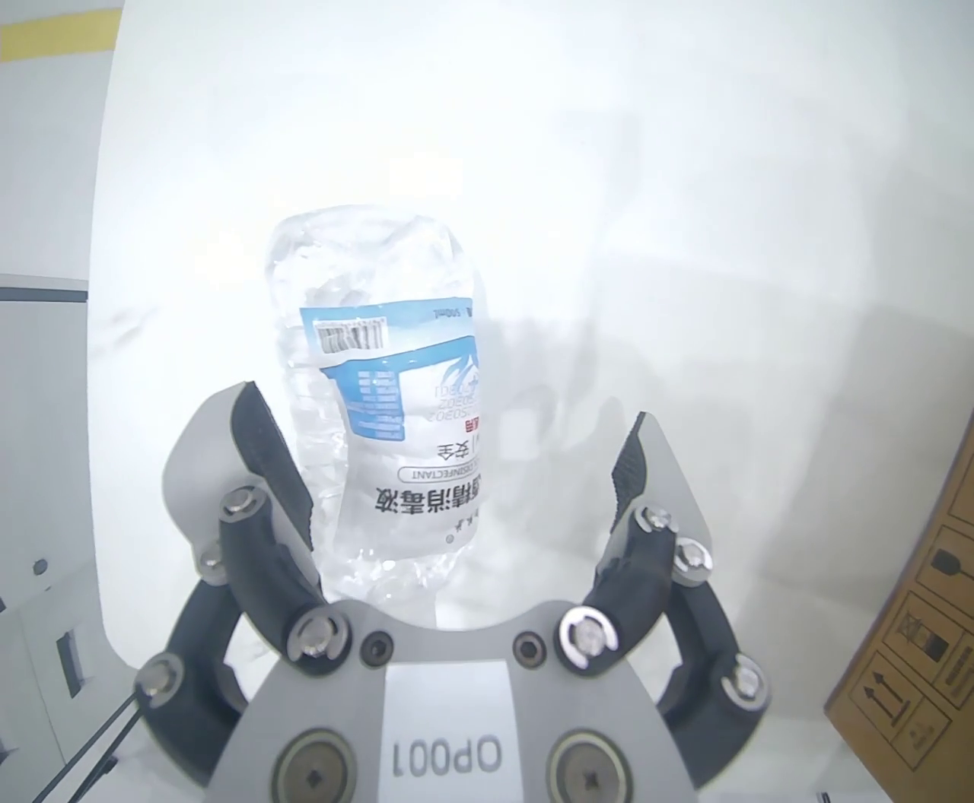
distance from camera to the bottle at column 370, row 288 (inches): 4.3
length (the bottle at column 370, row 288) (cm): 13.9
